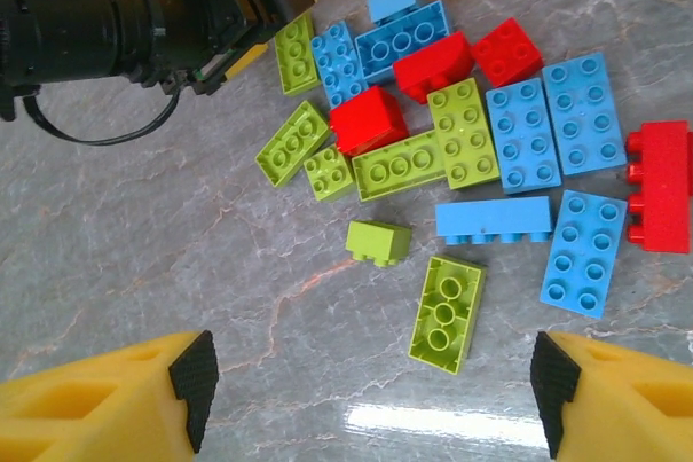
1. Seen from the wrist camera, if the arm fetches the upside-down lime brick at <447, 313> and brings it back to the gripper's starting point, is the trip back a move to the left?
Yes
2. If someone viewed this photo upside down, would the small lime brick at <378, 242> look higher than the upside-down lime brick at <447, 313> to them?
No
